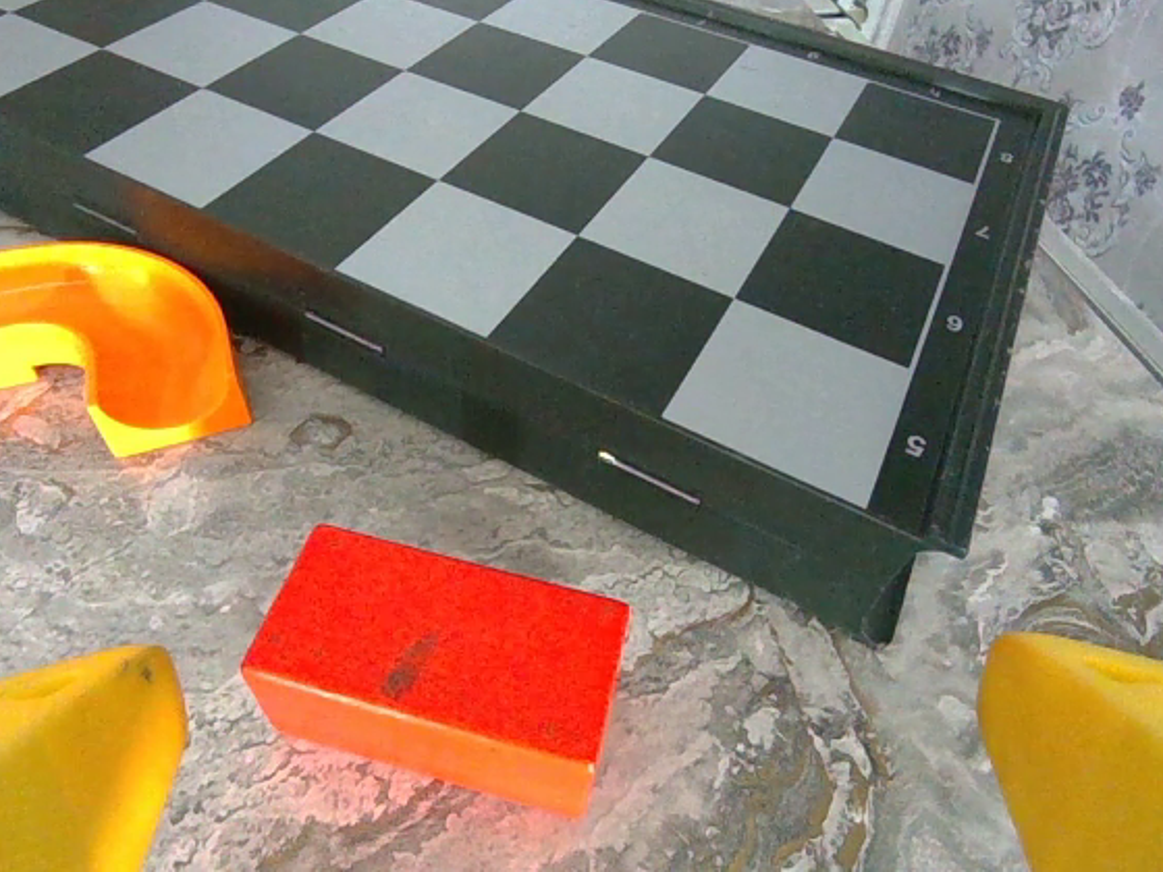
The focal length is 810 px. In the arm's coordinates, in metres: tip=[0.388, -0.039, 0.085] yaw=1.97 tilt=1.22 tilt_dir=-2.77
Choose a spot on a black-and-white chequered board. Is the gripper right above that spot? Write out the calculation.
Black-and-white chequered board: pixel (711, 227)
Spot straight below the gripper: (565, 811)
Error right in the image ≈ 0.035 m
Error up in the image ≈ 0.124 m
Image right, in the arm's axes = (cos(yaw), sin(yaw)) = (cos(1.97), sin(1.97)) = (-0.389, 0.921)
Image up, in the arm's axes = (-sin(yaw), cos(yaw)) = (-0.921, -0.389)
Move = error right × image right + error up × image up = 0.035 × (-0.389, 0.921) + 0.124 × (-0.921, -0.389) = (-0.128, -0.016) m
New position = tip + move = (0.388, -0.039) + (-0.128, -0.016) = (0.260, -0.055) m
Length of the move = √((-0.128)² + (-0.016)²) = 0.129 m
Lined up (within 0.02 m)? 0.129 ≥ 0.02, so no
